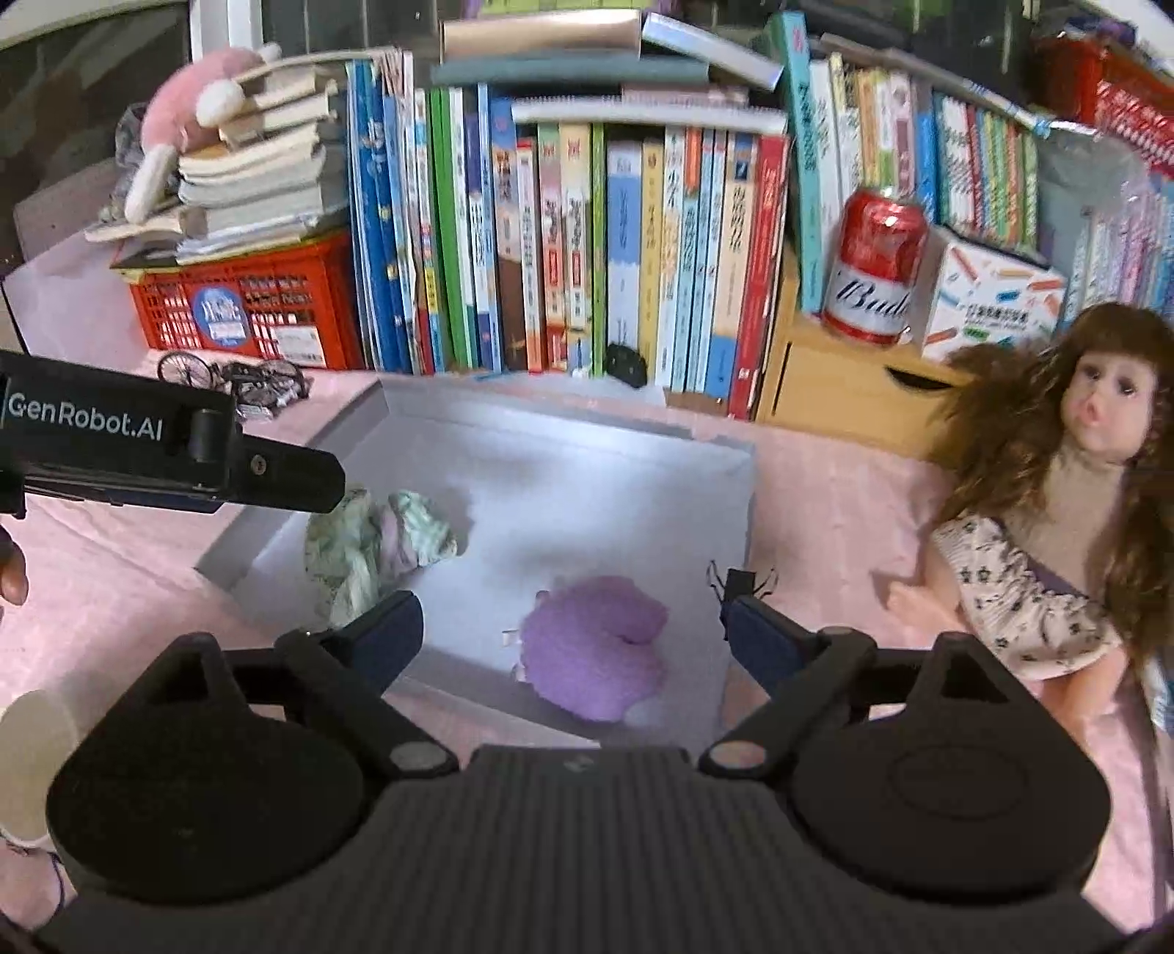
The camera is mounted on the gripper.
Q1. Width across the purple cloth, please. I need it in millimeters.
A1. 64 mm

